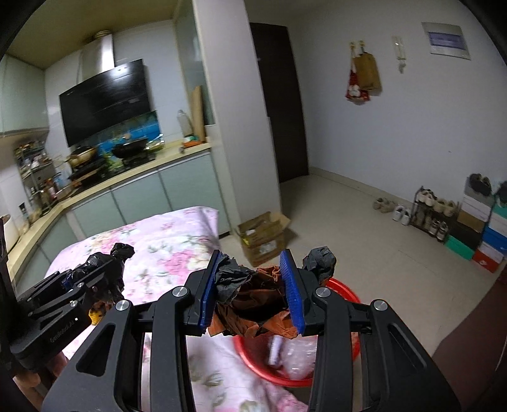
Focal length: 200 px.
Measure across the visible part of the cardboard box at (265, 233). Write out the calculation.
Physical size ≈ 29.4 cm
Endpoints: (258, 216), (275, 256)
Apparent size = sqrt((275 - 258)^2 + (256 - 216)^2) = 43 px
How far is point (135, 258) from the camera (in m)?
0.425
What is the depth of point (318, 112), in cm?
197.8
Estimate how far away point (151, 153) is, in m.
1.464
